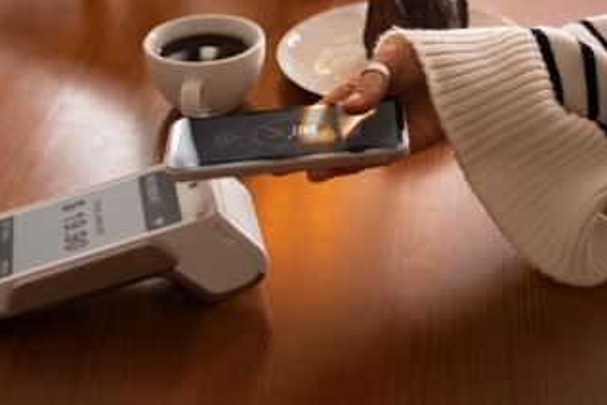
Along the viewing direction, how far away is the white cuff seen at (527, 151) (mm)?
1269 mm from the camera.
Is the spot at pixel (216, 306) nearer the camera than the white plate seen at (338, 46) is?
Yes.
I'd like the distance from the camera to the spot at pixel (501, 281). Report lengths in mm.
That's 1248 mm.
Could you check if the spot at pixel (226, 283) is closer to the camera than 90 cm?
No.
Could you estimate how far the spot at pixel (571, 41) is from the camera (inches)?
I'd estimate 51 in.
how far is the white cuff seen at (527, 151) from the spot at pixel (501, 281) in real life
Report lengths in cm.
Approximately 8 cm.
